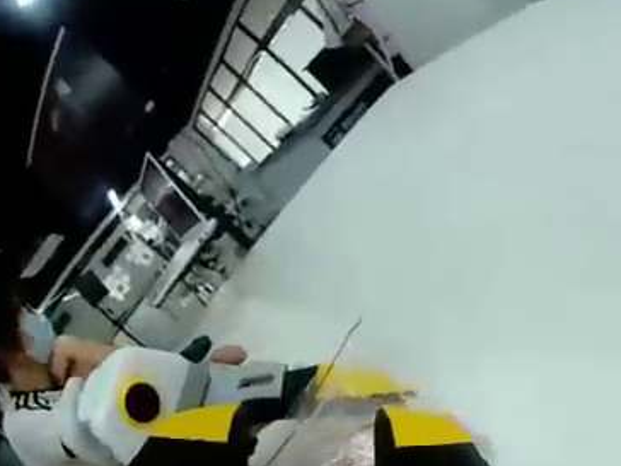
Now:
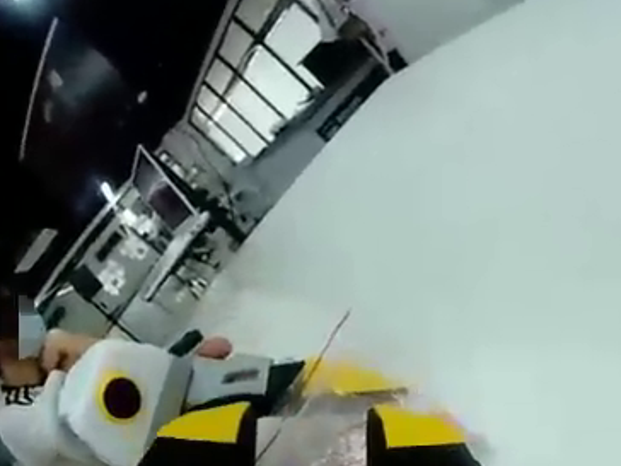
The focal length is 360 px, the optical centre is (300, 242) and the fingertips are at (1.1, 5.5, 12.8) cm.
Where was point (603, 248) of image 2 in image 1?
[601, 254]
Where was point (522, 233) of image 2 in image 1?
[524, 239]
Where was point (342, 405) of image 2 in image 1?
[353, 406]
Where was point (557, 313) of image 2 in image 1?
[557, 319]
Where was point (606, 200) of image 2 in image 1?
[605, 207]
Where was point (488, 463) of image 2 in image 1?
[495, 463]
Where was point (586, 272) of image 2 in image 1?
[585, 278]
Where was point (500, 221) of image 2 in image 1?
[503, 227]
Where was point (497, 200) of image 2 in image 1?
[499, 207]
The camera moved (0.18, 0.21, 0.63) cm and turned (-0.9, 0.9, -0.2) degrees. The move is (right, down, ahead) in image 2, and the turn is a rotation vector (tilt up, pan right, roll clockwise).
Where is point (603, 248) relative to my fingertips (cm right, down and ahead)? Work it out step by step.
In image 1: (601, 254)
Lens distortion: too large to triangulate
Depth by eye ~ 16.2 cm
Right of the camera ~ 18.5 cm
Down from the camera ~ 0.3 cm
From the fingertips = (right, down, depth) - fingertips = (18.5, 0.3, 16.2) - (1.1, 5.5, 12.8) = (17.4, -5.2, 3.4) cm
If I closed now, would that point be between the fingertips? no
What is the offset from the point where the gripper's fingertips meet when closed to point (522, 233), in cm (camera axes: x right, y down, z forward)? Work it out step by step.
In image 1: (524, 239)
Lens distortion: too large to triangulate
Depth by eye ~ 23.3 cm
Right of the camera ~ 16.7 cm
Down from the camera ~ -0.7 cm
From the fingertips = (right, down, depth) - fingertips = (16.7, -0.7, 23.3) - (1.1, 5.5, 12.8) = (15.6, -6.2, 10.5) cm
If I closed now, would that point be between the fingertips? no
